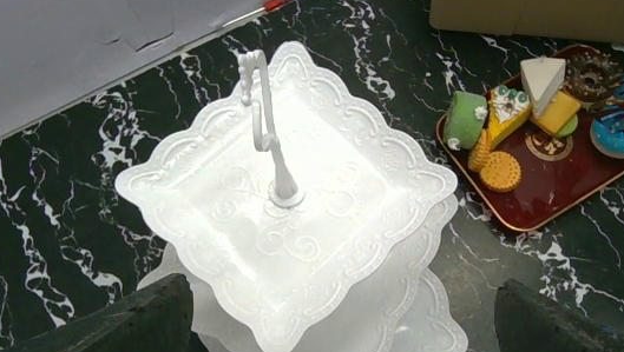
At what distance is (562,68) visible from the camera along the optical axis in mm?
568

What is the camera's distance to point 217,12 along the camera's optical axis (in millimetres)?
702

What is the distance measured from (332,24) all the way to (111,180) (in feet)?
1.118

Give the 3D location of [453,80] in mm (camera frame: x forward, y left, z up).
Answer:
(637, -178, 118)

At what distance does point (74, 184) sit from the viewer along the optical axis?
0.616m

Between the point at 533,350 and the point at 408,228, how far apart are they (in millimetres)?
174

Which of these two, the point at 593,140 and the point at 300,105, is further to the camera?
the point at 593,140

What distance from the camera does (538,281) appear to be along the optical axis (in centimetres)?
51.7

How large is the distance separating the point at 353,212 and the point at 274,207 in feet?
0.150

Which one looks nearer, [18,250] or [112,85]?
[18,250]

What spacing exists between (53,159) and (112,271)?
16.8 cm

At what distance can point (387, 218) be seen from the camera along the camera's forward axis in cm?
29.2

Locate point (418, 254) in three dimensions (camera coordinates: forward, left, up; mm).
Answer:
(400, -86, -63)

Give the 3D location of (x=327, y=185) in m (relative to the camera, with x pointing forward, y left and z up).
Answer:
(0.304, -0.010, -0.006)

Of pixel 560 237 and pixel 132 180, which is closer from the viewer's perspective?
pixel 132 180

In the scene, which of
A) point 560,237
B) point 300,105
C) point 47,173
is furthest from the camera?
point 47,173

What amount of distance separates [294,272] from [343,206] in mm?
49

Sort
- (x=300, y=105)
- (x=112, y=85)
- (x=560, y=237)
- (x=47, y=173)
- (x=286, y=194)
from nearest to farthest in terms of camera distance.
(x=286, y=194) → (x=300, y=105) → (x=560, y=237) → (x=47, y=173) → (x=112, y=85)

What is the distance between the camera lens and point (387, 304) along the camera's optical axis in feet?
1.265

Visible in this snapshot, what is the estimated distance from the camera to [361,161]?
31.0 cm

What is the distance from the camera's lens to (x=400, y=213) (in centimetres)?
29.2

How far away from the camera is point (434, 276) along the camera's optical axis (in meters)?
0.508

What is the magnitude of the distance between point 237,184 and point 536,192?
1.277ft
